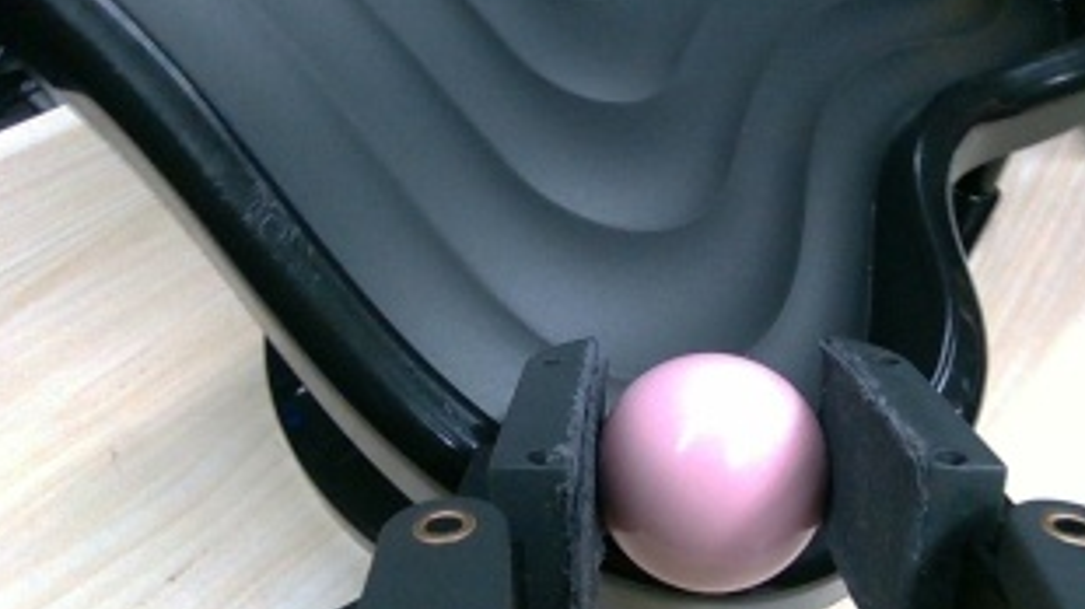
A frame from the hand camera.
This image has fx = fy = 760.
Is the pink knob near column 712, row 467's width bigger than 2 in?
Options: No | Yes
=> No
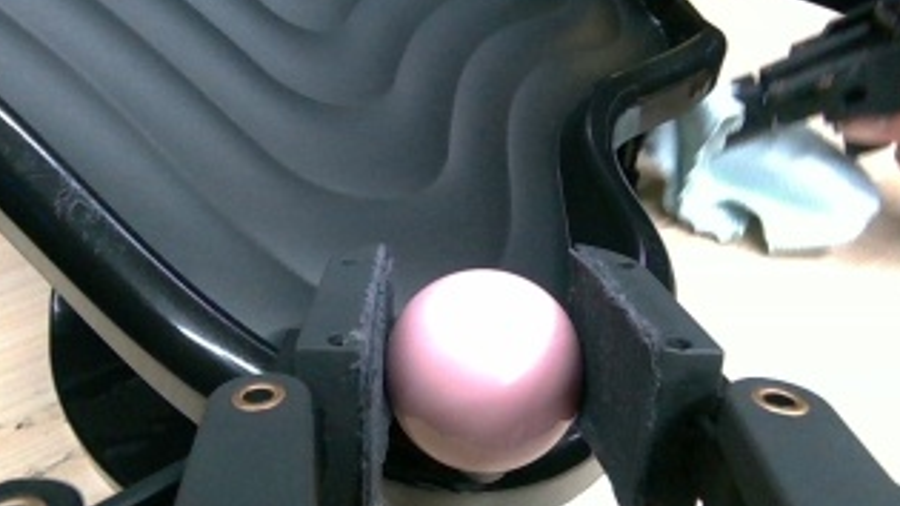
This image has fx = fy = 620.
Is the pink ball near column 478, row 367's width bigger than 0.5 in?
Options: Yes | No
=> Yes
